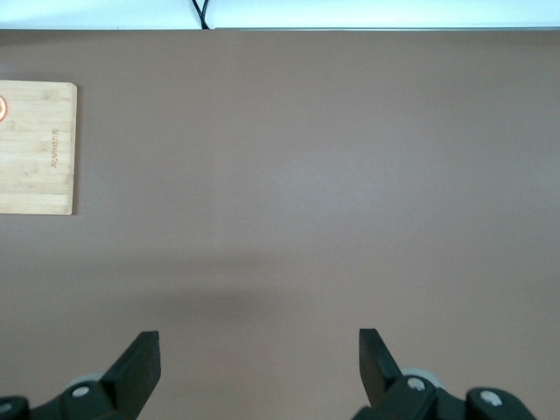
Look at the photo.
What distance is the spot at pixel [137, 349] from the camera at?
13.0 cm from the camera.

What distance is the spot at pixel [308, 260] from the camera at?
61.9 cm from the camera.

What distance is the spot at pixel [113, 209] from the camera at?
61.7 cm from the camera.

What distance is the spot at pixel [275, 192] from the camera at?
62.0 cm from the camera.

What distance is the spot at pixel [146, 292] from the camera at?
61.6 cm from the camera.

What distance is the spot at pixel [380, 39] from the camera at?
62.5 cm from the camera.

